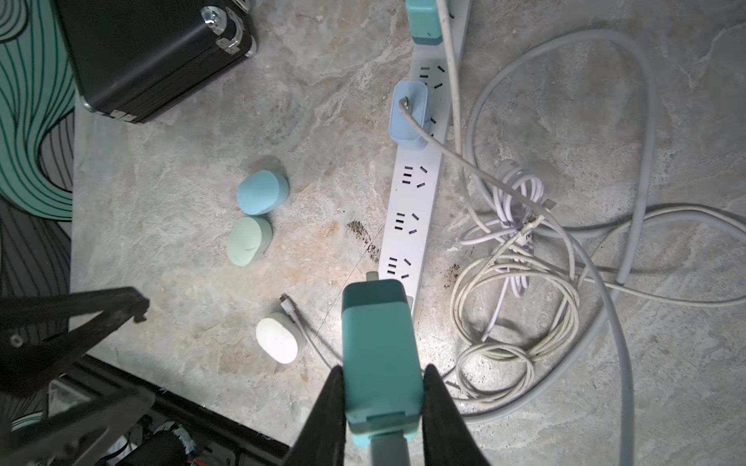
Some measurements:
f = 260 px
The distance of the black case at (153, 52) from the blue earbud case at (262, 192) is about 6.8 inches.
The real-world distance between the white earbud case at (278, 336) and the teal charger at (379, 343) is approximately 10.2 inches.
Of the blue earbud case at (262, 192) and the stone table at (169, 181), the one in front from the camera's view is the blue earbud case.
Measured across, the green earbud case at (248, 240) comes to 1.8 inches.
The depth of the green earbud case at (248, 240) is 11.9 inches.
